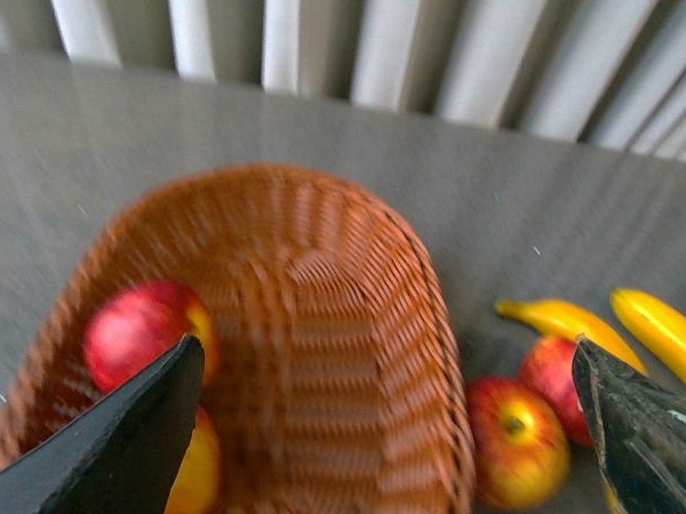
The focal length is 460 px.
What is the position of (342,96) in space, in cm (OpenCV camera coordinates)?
(-0.1, -24.1, 68.4)

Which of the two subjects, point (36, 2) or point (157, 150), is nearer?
point (157, 150)

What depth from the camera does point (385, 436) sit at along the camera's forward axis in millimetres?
284

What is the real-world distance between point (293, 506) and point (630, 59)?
68.5 centimetres

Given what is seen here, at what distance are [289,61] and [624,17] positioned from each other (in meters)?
0.419

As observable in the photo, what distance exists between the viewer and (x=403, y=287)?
0.331m

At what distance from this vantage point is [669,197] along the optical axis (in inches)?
23.13

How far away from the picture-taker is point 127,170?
473mm

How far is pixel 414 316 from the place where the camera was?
0.309 m

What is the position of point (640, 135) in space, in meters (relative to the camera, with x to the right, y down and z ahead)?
(0.441, -0.180, 0.671)

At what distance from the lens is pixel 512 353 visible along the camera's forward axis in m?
0.367

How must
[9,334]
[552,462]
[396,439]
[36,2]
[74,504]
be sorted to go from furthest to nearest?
[36,2] > [9,334] > [396,439] > [552,462] > [74,504]

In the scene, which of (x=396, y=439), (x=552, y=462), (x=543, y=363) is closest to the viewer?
(x=552, y=462)

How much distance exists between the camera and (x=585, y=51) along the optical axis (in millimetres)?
592

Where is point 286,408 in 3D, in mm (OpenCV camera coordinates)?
(-37, 98, 295)

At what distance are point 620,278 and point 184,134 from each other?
49.9cm

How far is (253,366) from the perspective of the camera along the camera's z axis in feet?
1.033

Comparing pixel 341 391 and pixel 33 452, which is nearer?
pixel 33 452

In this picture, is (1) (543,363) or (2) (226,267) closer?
(1) (543,363)

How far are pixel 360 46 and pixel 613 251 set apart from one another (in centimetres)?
40.7

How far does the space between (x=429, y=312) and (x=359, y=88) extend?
453mm

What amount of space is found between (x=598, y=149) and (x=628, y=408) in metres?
0.683

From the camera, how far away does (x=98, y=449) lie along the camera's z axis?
0.065 m
